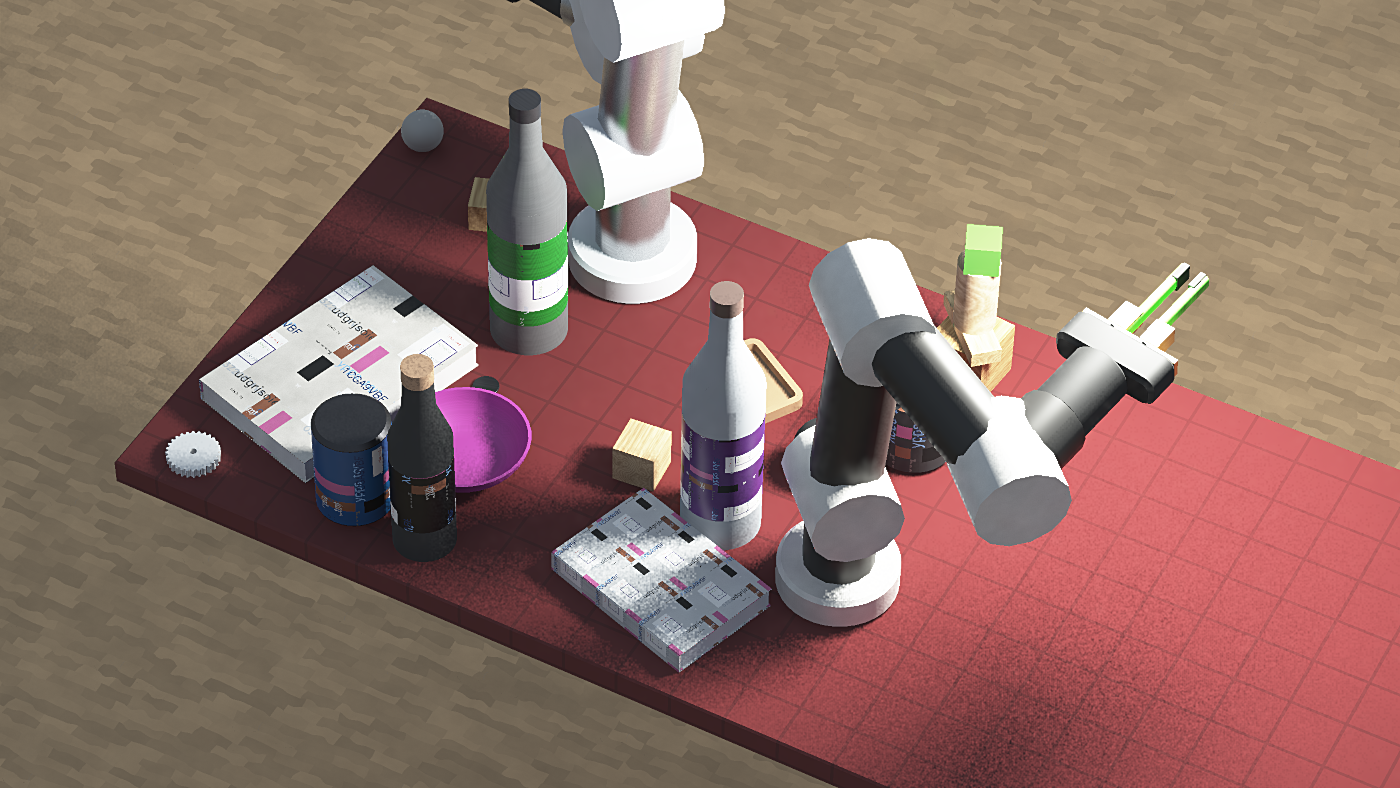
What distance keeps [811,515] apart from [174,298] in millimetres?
1776

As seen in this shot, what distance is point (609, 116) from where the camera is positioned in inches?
162.94

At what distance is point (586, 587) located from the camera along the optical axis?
4014mm

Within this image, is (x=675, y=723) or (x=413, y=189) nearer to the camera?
(x=413, y=189)

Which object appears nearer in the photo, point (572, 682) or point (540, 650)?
point (540, 650)

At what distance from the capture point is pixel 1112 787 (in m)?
3.882

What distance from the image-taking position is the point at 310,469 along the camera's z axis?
161.91 inches

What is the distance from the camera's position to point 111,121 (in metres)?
5.719

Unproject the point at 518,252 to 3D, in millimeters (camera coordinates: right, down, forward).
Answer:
(-171, -134, 4135)

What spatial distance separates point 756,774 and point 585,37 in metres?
1.021

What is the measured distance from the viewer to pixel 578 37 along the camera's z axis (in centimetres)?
438.7

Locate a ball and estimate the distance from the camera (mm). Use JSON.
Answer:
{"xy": [422, 130], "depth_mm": 4398}

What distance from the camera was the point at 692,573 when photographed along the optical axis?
401.5 centimetres

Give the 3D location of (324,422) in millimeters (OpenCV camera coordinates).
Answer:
(-345, 26, 4020)

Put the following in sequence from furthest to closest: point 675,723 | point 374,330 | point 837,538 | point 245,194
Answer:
point 245,194, point 675,723, point 374,330, point 837,538

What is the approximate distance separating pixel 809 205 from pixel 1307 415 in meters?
0.706

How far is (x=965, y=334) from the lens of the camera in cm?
415.6

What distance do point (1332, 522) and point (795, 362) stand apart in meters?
0.539

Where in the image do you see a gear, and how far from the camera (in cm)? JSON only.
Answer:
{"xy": [193, 454], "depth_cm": 412.7}
